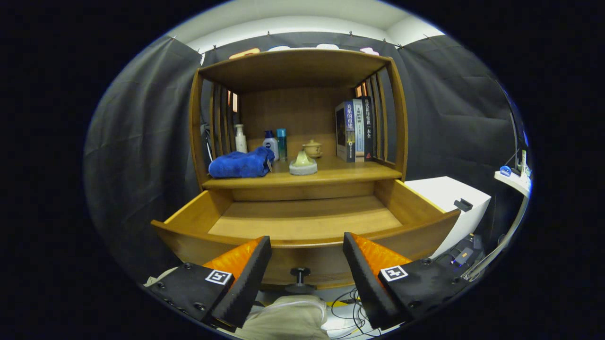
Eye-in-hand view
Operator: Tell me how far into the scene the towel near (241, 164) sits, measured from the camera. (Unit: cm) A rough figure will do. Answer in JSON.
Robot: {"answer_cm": 35}
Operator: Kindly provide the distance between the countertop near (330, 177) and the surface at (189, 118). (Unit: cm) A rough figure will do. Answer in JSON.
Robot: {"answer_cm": 39}
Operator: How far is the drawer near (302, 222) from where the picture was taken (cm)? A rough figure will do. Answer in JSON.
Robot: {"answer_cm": 36}
